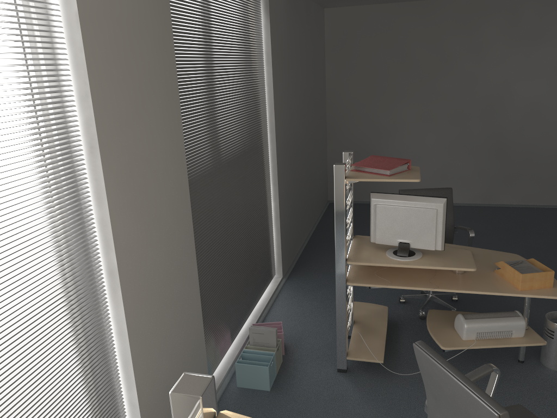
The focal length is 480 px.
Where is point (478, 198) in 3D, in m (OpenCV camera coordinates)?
(3.06, -0.16, 7.39)

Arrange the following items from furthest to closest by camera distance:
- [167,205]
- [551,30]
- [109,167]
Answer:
1. [551,30]
2. [167,205]
3. [109,167]

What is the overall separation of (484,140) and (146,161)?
6.06m

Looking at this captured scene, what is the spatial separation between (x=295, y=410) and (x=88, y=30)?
257cm

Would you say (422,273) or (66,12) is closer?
(66,12)

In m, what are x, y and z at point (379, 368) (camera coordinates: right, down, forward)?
(0.76, 1.19, 3.60)

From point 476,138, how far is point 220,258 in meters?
5.11

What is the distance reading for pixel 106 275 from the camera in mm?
2199

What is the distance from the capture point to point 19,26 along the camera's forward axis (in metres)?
1.82

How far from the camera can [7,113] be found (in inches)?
64.5

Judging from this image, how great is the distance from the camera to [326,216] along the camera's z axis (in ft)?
23.8

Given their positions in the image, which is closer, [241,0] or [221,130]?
[221,130]

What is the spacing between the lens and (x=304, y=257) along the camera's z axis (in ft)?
18.9

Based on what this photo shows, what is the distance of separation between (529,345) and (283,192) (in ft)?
8.72

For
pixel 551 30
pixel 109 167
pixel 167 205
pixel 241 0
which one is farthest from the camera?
pixel 551 30

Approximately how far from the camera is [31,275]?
1766mm

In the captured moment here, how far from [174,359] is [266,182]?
2.31 metres

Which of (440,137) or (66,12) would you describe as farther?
(440,137)

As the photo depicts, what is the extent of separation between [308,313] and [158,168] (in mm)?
2441

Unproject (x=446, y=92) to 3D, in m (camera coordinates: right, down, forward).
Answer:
(2.47, -1.71, 7.07)

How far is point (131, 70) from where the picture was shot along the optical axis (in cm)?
224

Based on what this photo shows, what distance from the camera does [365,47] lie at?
23.5 feet

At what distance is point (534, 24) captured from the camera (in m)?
6.55
